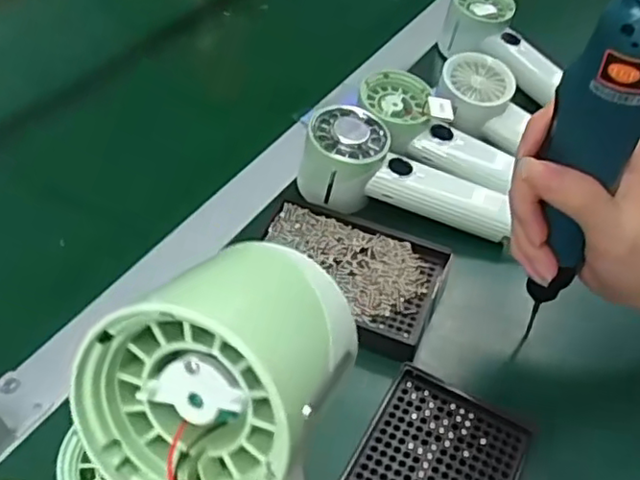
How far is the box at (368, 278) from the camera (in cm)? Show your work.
Endpoints: (263, 236), (436, 307)
Real size ≈ 13.5 cm
Size in pixels = √((436 − 263)² + (307 − 236)²) = 187 px
Focal length ≈ 630 px
Distance from the camera = focal length × real size / size in pixels = 630 × 13.5 / 187 = 45.5 cm
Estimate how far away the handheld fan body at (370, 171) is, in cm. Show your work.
Endpoints: (301, 158), (506, 198)
Real size ≈ 16.9 cm
Size in pixels = √((506 − 301)² + (198 − 158)²) = 209 px
Distance from the camera = focal length × real size / size in pixels = 630 × 16.9 / 209 = 50.9 cm
